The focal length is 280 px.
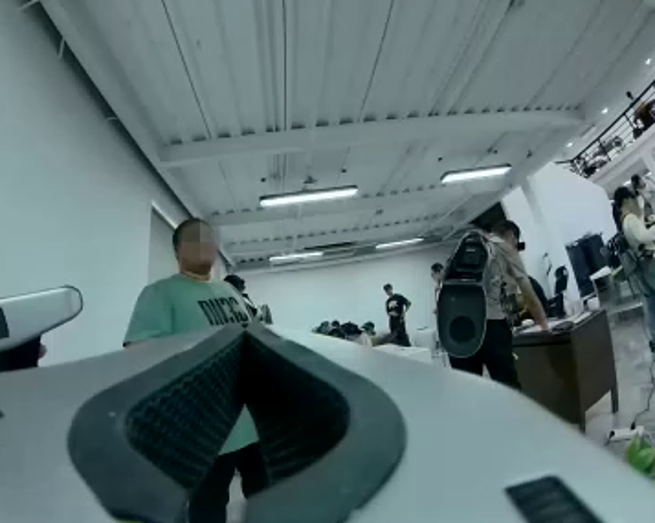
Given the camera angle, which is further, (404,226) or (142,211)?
(404,226)

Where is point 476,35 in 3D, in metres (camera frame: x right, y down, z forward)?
(1.338, -1.663, 1.772)

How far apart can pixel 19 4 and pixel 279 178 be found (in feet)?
10.167

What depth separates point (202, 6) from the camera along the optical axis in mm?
1055

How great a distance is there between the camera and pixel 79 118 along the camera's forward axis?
1.140 metres

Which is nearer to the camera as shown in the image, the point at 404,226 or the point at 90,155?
the point at 90,155

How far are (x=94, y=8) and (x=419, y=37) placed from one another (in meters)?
2.266

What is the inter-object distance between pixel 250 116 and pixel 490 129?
2776 mm

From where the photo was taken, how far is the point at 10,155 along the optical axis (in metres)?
0.662

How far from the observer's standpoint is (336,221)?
5.111 m

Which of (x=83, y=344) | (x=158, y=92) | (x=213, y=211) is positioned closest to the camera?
(x=83, y=344)

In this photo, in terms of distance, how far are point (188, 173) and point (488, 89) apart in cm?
341.1

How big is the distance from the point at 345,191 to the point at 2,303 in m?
3.352

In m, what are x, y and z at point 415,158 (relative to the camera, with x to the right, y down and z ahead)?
(1.216, -1.293, 3.614)

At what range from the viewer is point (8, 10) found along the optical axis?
368 mm

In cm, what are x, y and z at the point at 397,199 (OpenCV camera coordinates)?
(116.8, -98.0, 464.3)

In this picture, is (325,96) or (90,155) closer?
(90,155)

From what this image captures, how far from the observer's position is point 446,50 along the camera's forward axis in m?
1.881

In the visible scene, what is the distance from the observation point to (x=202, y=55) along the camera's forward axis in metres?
1.403

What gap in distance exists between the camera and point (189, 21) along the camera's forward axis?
111.8 cm

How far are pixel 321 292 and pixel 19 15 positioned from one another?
221.83 inches

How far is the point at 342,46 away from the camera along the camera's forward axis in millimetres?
1643

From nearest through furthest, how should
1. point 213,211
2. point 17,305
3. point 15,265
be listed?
1. point 17,305
2. point 15,265
3. point 213,211
